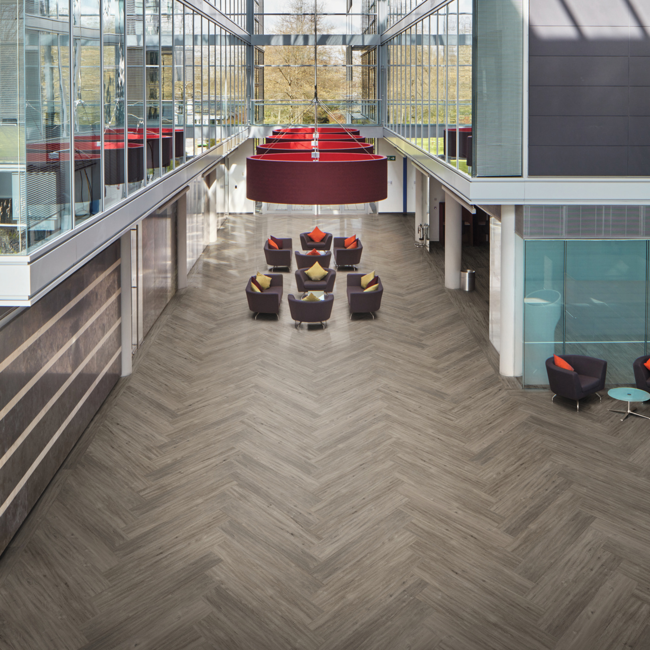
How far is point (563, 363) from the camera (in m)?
11.086
